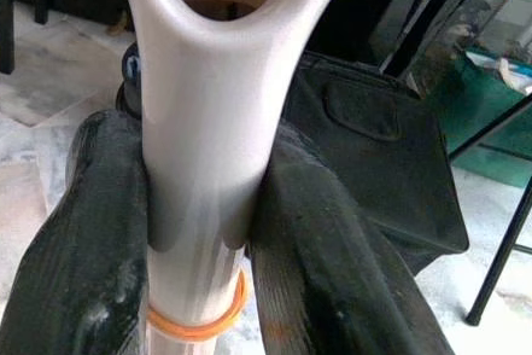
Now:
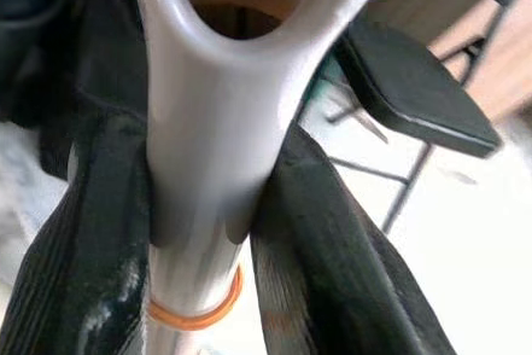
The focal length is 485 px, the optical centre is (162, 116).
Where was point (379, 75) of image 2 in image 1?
out of view
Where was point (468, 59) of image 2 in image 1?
out of view
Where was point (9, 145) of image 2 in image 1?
hidden
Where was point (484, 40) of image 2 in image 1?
out of view
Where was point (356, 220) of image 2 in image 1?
on the gripper
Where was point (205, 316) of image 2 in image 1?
on the gripper
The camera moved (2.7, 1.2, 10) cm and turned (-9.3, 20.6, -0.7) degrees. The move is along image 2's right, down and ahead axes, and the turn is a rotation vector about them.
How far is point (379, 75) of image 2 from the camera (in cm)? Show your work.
Match in image 1: out of view, so can't triangulate
Depth ~ 99.3 cm
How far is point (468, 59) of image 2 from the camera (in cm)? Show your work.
Match in image 1: out of view, so can't triangulate
Depth ~ 125.2 cm
